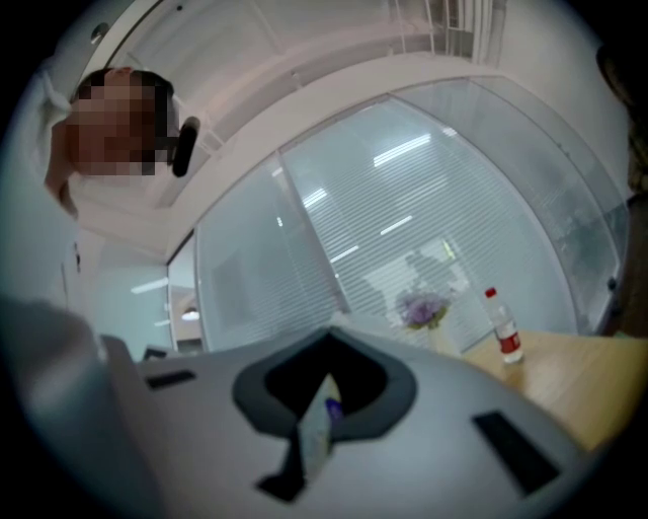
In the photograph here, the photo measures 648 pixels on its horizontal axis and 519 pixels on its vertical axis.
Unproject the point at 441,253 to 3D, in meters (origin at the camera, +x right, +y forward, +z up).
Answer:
(0.491, 0.554, 0.009)

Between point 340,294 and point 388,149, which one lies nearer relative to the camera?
point 340,294

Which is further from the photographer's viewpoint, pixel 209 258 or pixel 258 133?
pixel 258 133

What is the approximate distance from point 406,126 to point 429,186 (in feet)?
1.789

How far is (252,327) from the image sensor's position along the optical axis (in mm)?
781

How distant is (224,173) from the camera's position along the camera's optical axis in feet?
4.232

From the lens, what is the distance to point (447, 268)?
0.534 m

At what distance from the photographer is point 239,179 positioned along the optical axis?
3.972ft

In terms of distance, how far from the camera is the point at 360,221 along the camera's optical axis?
0.716m

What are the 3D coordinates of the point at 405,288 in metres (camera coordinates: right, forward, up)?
(0.328, 0.577, -0.133)

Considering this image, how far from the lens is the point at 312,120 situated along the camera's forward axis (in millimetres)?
1053

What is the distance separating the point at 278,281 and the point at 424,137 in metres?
1.231

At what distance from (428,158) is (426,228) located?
0.442m

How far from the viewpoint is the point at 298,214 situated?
2.818 ft

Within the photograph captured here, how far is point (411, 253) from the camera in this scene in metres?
0.601

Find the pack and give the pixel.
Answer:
[322, 425]

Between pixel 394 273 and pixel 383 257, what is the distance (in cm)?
8.1

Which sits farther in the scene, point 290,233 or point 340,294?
point 290,233
